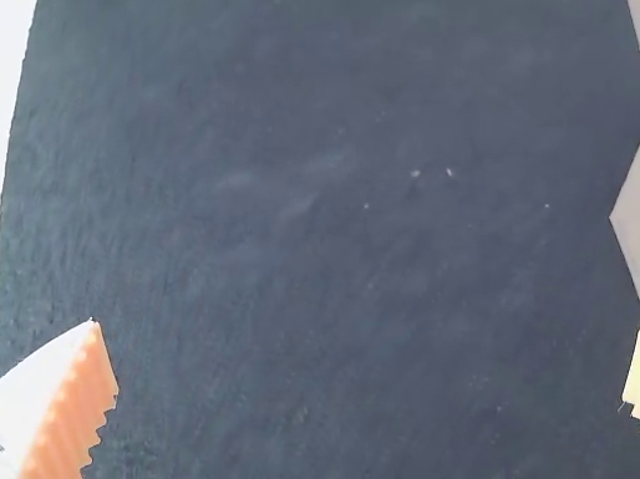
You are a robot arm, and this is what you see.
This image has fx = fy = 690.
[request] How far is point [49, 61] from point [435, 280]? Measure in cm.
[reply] 35.6 cm
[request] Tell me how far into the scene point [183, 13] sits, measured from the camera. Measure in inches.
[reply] 19.6 in
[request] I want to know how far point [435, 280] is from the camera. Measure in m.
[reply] 0.372 m
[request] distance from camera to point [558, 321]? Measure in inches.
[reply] 13.8 in
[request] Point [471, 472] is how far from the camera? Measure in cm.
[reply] 32.2 cm
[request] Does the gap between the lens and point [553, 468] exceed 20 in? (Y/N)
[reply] N
